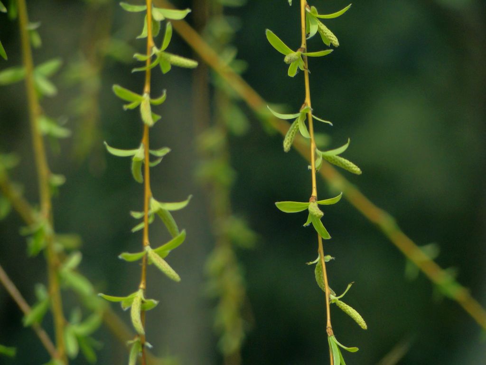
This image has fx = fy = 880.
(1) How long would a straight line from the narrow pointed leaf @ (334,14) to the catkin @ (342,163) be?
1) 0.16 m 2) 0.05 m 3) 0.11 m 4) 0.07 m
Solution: 4
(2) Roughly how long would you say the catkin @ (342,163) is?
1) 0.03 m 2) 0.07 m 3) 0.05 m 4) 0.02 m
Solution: 4
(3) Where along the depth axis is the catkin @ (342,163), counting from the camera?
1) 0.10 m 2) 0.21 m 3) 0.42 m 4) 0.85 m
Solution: 3
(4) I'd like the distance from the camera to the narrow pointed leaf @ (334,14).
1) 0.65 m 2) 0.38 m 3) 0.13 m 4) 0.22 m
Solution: 2
